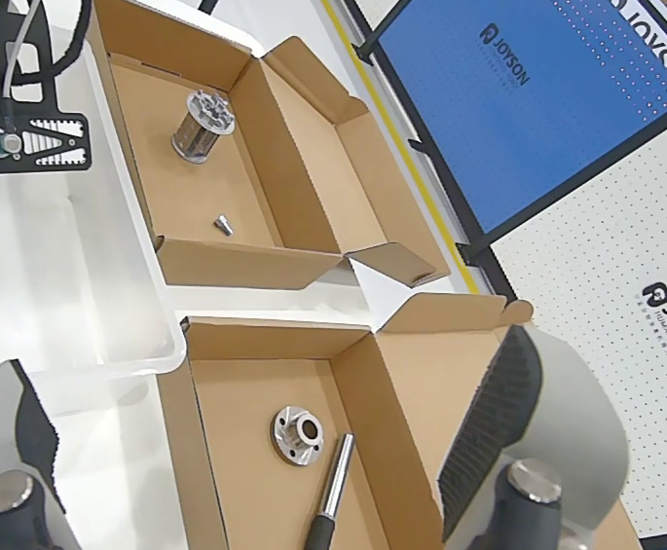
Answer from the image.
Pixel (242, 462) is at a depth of 365 millimeters.
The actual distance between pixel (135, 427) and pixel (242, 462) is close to 91 millimeters.
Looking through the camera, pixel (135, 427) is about 324 millimeters away.
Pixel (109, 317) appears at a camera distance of 352 millimeters.
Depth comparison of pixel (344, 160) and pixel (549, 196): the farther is pixel (549, 196).
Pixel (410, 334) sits 493 millimeters from the camera.
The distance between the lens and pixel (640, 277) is 1938 millimeters.
